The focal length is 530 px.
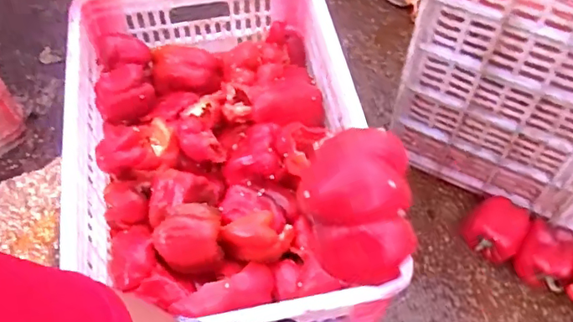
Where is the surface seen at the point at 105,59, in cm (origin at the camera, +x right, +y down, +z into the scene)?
(-26.8, -15.1, 78.9)

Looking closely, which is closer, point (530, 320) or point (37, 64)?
point (530, 320)

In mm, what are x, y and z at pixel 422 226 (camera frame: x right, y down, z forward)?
(227, 110, 888)

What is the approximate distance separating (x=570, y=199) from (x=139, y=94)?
648 millimetres

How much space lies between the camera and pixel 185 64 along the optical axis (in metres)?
0.800

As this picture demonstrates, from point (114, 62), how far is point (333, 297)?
0.484m

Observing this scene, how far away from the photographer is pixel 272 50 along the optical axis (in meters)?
0.824

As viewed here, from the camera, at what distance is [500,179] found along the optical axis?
851 mm

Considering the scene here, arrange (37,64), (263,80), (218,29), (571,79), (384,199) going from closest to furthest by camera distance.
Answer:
1. (384,199)
2. (571,79)
3. (263,80)
4. (218,29)
5. (37,64)

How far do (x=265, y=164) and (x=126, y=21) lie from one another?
351 millimetres

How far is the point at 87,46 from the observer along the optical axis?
0.782m

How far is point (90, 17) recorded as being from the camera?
814 mm

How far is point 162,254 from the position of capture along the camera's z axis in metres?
0.622

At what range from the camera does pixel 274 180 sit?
69.2 cm

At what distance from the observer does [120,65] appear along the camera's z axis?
780 mm

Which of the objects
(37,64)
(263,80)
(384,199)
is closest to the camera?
(384,199)

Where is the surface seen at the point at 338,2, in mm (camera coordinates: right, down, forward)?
(118, -356, 1197)

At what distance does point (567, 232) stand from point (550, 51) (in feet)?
1.052

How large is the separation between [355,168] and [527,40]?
0.415 metres

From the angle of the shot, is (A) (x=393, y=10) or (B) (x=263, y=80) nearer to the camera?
(B) (x=263, y=80)

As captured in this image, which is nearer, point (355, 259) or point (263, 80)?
point (355, 259)

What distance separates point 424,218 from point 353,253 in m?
0.590

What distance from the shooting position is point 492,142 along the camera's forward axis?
79.2 centimetres
